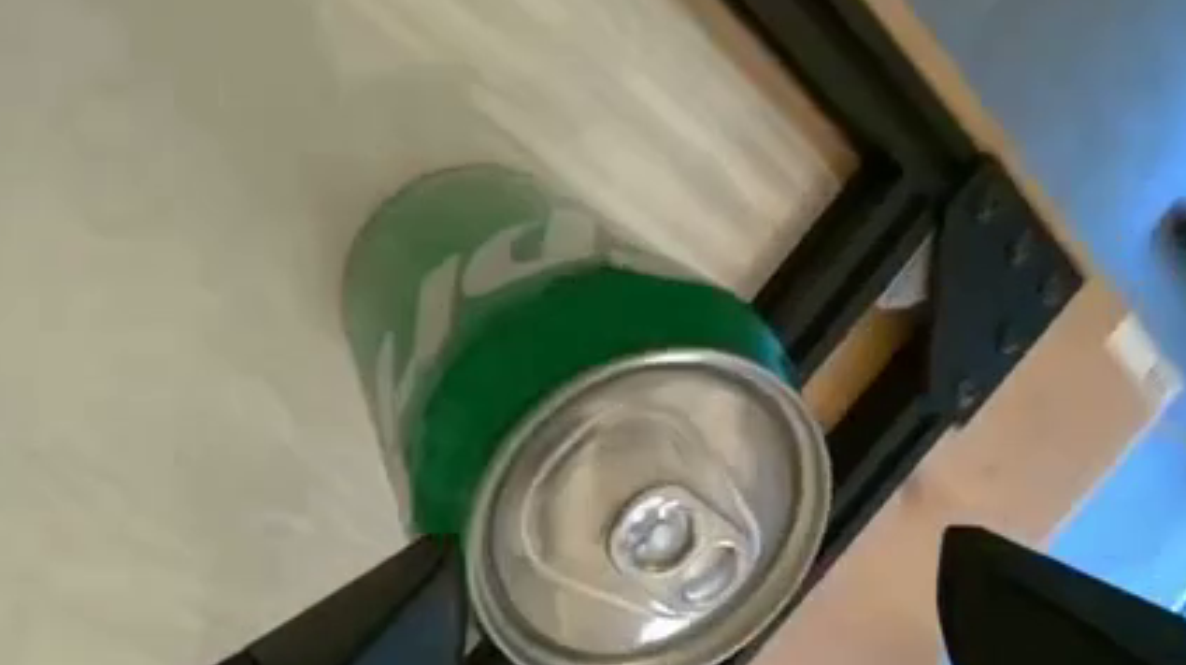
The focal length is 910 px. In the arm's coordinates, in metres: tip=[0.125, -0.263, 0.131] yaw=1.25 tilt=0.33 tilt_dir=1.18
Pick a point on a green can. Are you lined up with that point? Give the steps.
Green can: at (564, 461)
Spot straight below the gripper: (640, 500)
Error right in the image ≈ -0.011 m
Error up in the image ≈ 0.008 m
Image right, in the arm's axes = (cos(yaw), sin(yaw)) = (cos(1.25), sin(1.25)) = (0.315, 0.949)
Image up, in the arm's axes = (-sin(yaw), cos(yaw)) = (-0.949, 0.315)
Move = error right · image right + error up · image up = -0.011 · (0.315, 0.949) + 0.008 · (-0.949, 0.315) = (-0.011, -0.008) m
New position = tip + move = (0.125, -0.263) + (-0.011, -0.008) = (0.114, -0.271) m
Distance to move = √((-0.011)² + (-0.008)²) = 0.014 m
Lined up (within 0.02 m)? 0.014 < 0.02, so yes
